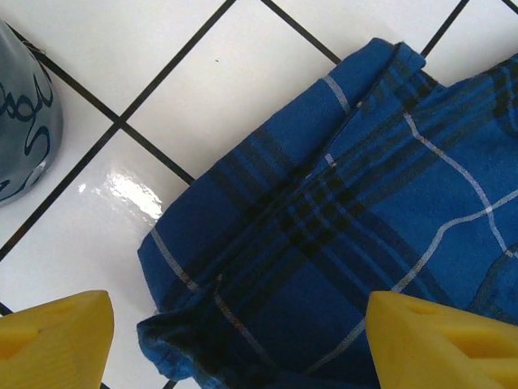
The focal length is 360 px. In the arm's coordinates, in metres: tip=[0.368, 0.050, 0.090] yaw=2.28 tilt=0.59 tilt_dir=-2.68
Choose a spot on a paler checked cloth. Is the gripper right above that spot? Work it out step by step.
Paler checked cloth: pixel (382, 183)
Going straight down, the gripper lands at: (215, 273)
Gap right in the image ≈ 0.081 m
Gap up in the image ≈ 0.040 m
Image right, in the arm's axes = (cos(yaw), sin(yaw)) = (cos(2.28), sin(2.28)) = (-0.651, 0.759)
Image up, in the arm's axes = (-sin(yaw), cos(yaw)) = (-0.759, -0.651)
Move = gap right * image right + gap up * image up = 0.081 * (-0.651, 0.759) + 0.040 * (-0.759, -0.651) = (-0.083, 0.035) m
New position = tip + move = (0.368, 0.050) + (-0.083, 0.035) = (0.285, 0.085) m
Length of the move = sqrt((-0.083)^2 + 0.035^2) = 0.090 m
Lined up (within 0.02 m)? 0.090 >= 0.02, so no
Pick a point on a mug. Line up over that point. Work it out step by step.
Mug: pixel (3, 106)
Going straight down, the gripper lands at: (215, 273)
Gap right in the image ≈ -0.070 m
Gap up in the image ≈ 0.058 m
Image right, in the arm's axes = (cos(yaw), sin(yaw)) = (cos(2.28), sin(2.28)) = (-0.651, 0.759)
Image up, in the arm's axes = (-sin(yaw), cos(yaw)) = (-0.759, -0.651)
Move = gap right * image right + gap up * image up = -0.070 * (-0.651, 0.759) + 0.058 * (-0.759, -0.651) = (0.002, -0.091) m
New position = tip + move = (0.368, 0.050) + (0.002, -0.091) = (0.370, -0.041) m
Length of the move = sqrt(0.002^2 + (-0.091)^2) = 0.091 m
Lined up to begin with (within 0.02 m)? 0.091 >= 0.02, so no
